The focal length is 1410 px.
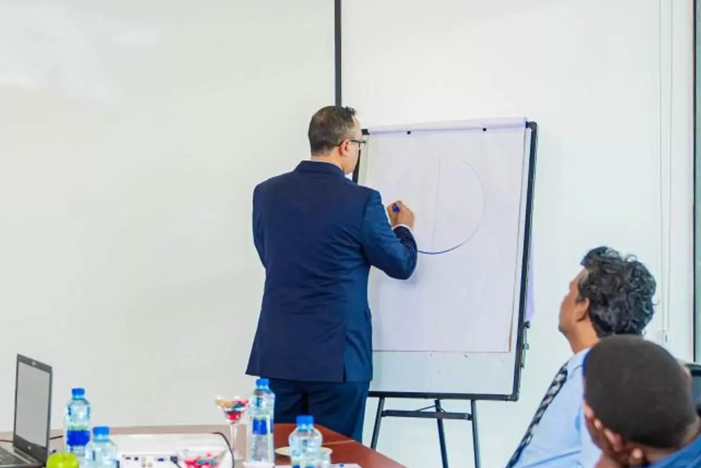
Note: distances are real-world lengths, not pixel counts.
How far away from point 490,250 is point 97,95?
1753 millimetres

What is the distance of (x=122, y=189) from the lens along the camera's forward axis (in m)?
5.90

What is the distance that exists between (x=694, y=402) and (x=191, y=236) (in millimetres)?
3487

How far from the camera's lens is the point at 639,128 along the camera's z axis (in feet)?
20.3

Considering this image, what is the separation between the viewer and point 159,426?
4966 millimetres

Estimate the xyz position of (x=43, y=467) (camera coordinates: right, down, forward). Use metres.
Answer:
(-0.81, 0.61, 3.62)

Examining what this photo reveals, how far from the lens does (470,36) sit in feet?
20.1

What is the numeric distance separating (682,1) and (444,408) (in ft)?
6.60

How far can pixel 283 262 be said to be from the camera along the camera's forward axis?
16.6ft

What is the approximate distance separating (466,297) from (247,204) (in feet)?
3.36

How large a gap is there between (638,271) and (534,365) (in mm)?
2620

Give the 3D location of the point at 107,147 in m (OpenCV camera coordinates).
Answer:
(-1.02, -0.37, 5.89)

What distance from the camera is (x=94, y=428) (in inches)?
145

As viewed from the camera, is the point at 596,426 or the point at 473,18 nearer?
the point at 596,426

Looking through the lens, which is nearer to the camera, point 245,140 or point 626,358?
point 626,358

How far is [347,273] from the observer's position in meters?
5.05

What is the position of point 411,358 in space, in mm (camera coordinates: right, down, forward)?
(248, 506, 5727)

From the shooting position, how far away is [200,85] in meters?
5.95

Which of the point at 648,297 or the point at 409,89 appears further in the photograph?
the point at 409,89

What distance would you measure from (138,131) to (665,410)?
3.70 m

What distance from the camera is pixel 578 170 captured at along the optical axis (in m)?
6.15

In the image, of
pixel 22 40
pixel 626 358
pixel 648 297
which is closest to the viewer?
pixel 626 358

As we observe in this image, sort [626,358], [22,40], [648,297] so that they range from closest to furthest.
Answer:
[626,358] → [648,297] → [22,40]
